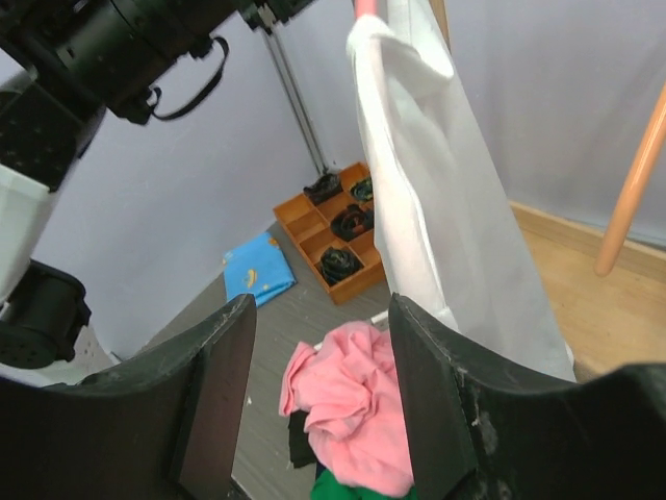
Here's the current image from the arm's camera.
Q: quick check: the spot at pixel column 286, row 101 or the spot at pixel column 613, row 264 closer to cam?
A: spot at pixel column 613, row 264
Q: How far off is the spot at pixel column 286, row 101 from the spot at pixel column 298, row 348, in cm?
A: 71
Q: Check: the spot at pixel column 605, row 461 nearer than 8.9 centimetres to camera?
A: yes
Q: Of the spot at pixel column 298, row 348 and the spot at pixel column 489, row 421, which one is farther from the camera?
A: spot at pixel column 298, row 348
